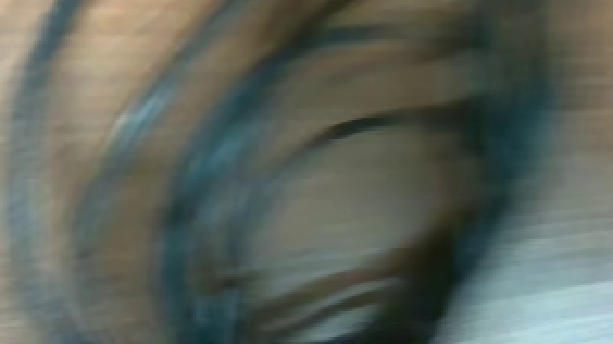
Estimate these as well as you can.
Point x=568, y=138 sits 22.8 cm from the camera.
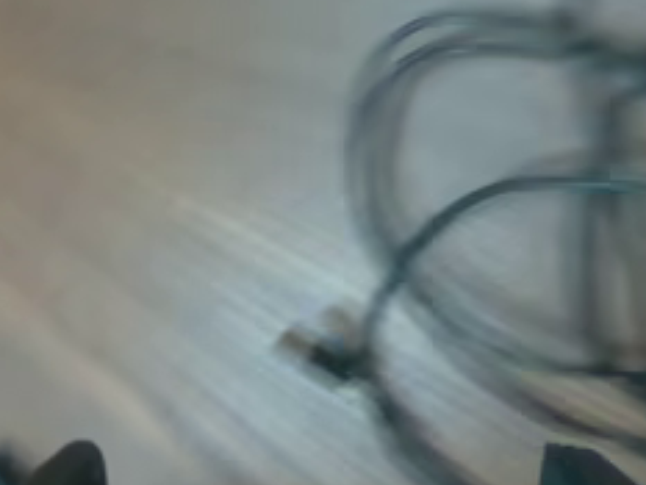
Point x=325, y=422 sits 35.4 cm from the camera.
